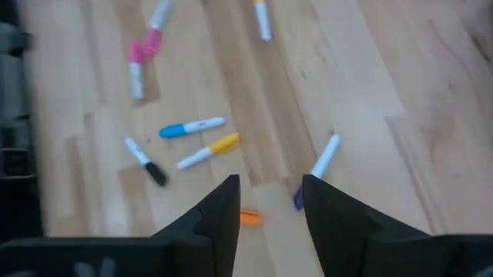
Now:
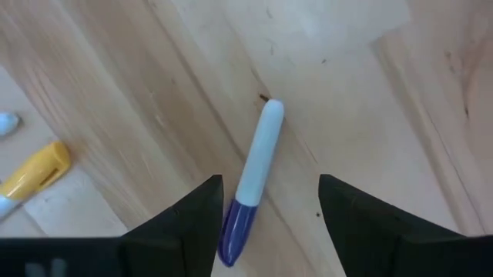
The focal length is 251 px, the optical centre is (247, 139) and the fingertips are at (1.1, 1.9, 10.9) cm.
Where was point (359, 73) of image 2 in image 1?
[378, 131]
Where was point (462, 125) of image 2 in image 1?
[431, 168]
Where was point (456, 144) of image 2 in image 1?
[428, 177]
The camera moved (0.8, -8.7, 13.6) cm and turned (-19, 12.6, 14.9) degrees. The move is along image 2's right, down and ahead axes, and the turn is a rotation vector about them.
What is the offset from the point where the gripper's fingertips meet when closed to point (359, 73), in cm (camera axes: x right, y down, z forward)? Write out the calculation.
In image 1: (378, 131)
Lens distortion: small
With the camera's turn undone = (378, 131) rotated by (19, -12.6, -14.9) degrees = (305, 21)
Disparity in x = 305 - 359 = -54 px
Pixels from centre = 305 - 247 = 58 px
Depth = (focal length * move right - pixels from centre * move ahead) / disparity = (251 * 0.8 - 58 * 13.6) / (-54) = (200.8 - 788.8) / (-54) = -588 / (-54) = 10.9 cm
Right of the camera = (x - centre x) * depth / focal length = (359 - 247) * 10.9 / 251 = 4.9 cm
Down from the camera = (y - centre y) * depth / focal length = (73 - 139) * 10.9 / 251 = -2.9 cm
Offset = (right, down, depth) - fingertips = (4.9, -2.9, 10.9) - (1.1, 1.9, 10.9) = (3.8, -4.8, 0.0) cm
Between the fingers? no
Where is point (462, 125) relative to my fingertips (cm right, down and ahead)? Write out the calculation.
In image 1: (431, 168)
Lens distortion: small
With the camera's turn undone = (431, 168) rotated by (19, -12.6, -14.9) degrees = (354, 48)
Disparity in x = 354 - 462 = -108 px
Pixels from centre = 354 - 247 = 107 px
Depth = (focal length * move right - pixels from centre * move ahead) / disparity = (251 * 0.8 - 107 * 13.6) / (-108) = (200.8 - 1455.2) / (-108) = -1254.4 / (-108) = 11.6 cm
Right of the camera ≈ 10.1 cm
Down from the camera ≈ -0.6 cm
Offset = (right, down, depth) - fingertips = (10.1, -0.6, 11.6) - (1.1, 1.9, 10.9) = (9.0, -2.5, 0.7) cm
Between the fingers? no
